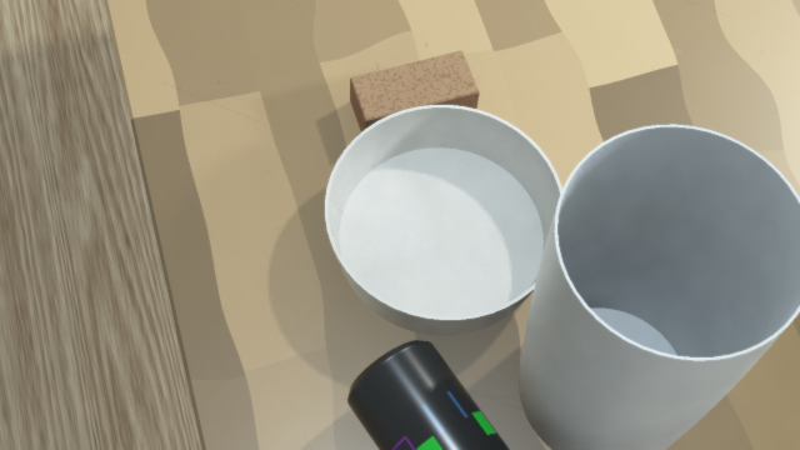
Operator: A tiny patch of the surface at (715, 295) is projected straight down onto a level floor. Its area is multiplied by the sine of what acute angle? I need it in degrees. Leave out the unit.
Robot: 3
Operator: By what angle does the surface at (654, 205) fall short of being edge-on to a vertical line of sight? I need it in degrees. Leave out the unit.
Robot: 2
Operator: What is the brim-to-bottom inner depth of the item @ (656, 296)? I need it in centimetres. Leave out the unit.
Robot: 18.1
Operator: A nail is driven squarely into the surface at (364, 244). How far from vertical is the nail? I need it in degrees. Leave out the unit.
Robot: 0
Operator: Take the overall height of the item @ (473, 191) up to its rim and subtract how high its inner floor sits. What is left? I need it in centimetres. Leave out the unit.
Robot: 3.5
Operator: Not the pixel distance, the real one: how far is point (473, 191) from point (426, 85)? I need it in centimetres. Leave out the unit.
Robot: 6.7
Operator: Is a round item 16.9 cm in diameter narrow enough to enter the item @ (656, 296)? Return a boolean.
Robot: False
